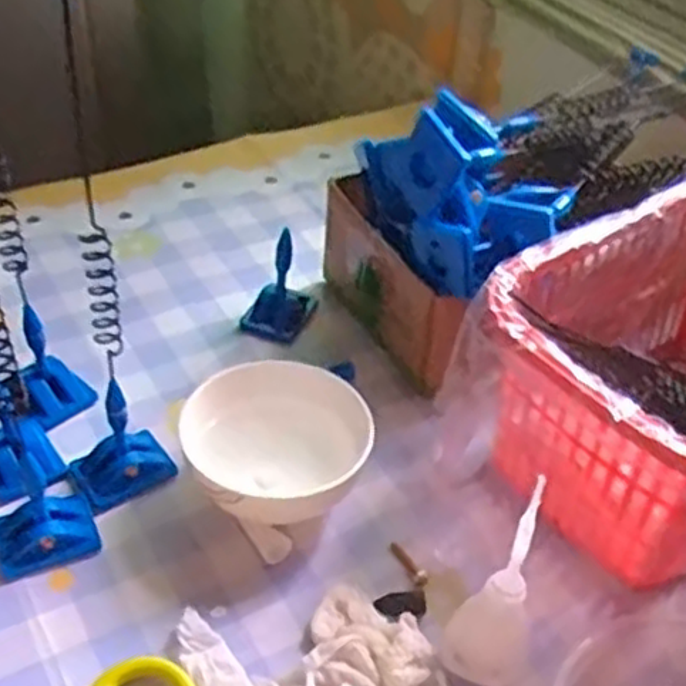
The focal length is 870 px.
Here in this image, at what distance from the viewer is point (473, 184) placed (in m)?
0.448

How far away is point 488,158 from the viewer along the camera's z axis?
18.09 inches

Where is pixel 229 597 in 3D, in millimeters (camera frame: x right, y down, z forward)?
(-52, 117, 384)

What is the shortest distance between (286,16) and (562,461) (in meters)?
0.719

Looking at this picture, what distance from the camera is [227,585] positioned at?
38.8 cm

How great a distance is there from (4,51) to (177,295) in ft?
0.765

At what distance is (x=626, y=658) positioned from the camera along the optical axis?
36.9 centimetres

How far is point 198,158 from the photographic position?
67.1cm

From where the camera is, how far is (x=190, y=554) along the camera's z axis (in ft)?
1.298

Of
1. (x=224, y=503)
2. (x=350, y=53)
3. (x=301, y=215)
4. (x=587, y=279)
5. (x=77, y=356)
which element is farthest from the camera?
(x=350, y=53)

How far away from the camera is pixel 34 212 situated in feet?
1.941

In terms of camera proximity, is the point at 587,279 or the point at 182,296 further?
the point at 182,296

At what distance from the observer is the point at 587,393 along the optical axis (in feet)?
1.100

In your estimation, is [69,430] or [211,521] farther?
[69,430]

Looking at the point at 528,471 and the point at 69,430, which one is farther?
the point at 69,430

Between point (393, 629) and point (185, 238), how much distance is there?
1.066 feet

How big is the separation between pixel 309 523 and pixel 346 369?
0.109 meters

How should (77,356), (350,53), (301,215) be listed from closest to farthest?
(77,356)
(301,215)
(350,53)

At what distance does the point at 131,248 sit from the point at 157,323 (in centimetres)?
7.7

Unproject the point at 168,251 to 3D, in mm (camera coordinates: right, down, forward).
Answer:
(-113, -57, 581)

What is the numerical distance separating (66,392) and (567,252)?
266 mm

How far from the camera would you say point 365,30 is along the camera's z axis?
861mm

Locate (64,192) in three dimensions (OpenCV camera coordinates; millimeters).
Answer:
(-189, -98, 615)
